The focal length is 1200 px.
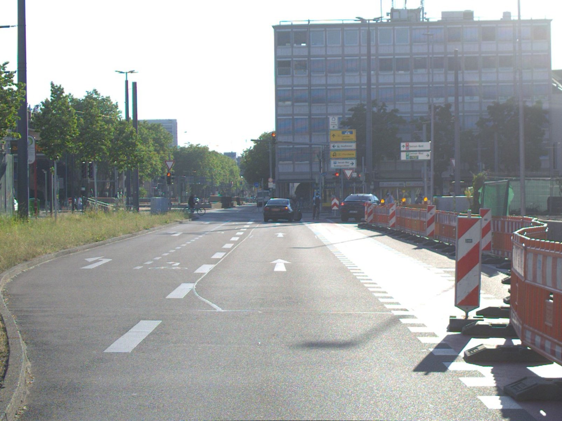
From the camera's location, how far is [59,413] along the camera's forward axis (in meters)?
8.43

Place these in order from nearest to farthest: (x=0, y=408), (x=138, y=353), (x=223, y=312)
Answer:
(x=0, y=408) < (x=138, y=353) < (x=223, y=312)

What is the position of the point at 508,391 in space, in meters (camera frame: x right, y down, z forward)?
(1.79, 1.42, 9.47)

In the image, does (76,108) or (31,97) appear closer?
(31,97)

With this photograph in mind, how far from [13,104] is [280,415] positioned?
27.6 m

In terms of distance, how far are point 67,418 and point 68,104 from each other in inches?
1499

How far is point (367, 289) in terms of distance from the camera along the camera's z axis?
20038 millimetres

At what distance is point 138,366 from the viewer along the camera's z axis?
10.7 meters

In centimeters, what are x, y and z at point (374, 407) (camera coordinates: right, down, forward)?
(68, 142, 873)

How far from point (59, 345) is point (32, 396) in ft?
10.6

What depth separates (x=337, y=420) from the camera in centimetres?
827

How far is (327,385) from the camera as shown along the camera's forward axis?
32.0 ft

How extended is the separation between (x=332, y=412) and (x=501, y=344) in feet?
15.5

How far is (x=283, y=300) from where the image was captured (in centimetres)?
1776

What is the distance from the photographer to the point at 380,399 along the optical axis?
9.12 m

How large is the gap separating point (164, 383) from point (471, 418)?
8.84ft

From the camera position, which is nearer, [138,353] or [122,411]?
[122,411]

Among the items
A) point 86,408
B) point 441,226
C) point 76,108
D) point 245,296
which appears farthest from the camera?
point 76,108

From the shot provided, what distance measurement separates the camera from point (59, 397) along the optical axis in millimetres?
9098

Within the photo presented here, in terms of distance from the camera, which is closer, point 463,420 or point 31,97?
point 463,420

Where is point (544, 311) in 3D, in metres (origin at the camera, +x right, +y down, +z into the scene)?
(2.33, 0.88, 10.59)

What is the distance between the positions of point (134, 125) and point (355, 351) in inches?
2124

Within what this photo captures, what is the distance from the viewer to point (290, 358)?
11.7m
